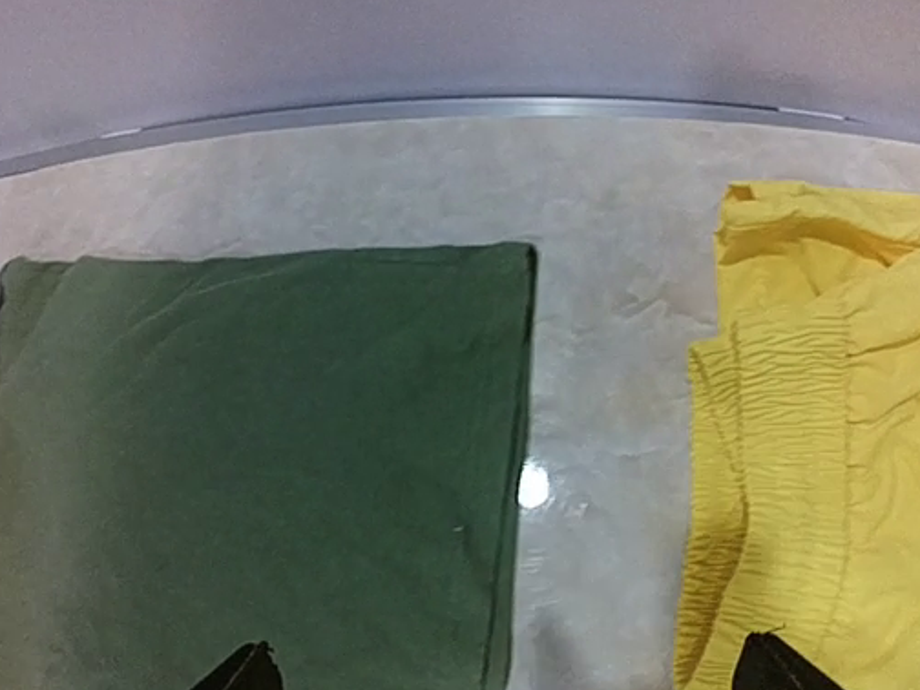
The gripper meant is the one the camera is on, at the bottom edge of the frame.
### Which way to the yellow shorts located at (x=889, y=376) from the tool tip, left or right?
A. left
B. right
B. right

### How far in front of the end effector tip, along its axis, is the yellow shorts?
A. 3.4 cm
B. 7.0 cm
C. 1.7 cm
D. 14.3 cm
D. 14.3 cm

